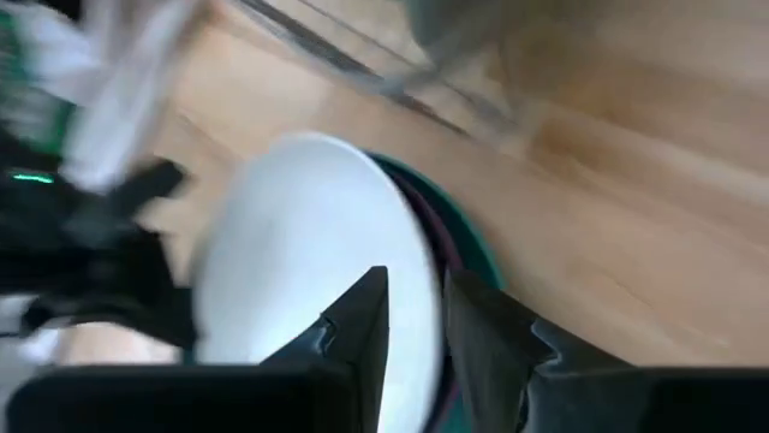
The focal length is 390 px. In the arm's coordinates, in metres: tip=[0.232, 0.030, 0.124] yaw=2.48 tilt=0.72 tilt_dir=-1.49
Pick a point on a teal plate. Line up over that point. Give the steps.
Teal plate: pixel (476, 254)
Spot straight below the gripper: (523, 282)
Gap right in the image ≈ -0.017 m
Gap up in the image ≈ 0.015 m
Image right, in the arm's axes = (cos(yaw), sin(yaw)) = (cos(2.48), sin(2.48)) = (-0.789, 0.614)
Image up, in the arm's axes = (-sin(yaw), cos(yaw)) = (-0.614, -0.789)
Move = gap right × image right + gap up × image up = -0.017 × (-0.789, 0.614) + 0.015 × (-0.614, -0.789) = (0.004, -0.022) m
Goal = tip + move = (0.232, 0.030) + (0.004, -0.022) = (0.236, 0.008) m
Distance to move = √(0.004² + (-0.022)²) = 0.022 m
Already lined up (within 0.02 m)? 0.022 ≥ 0.02, so no
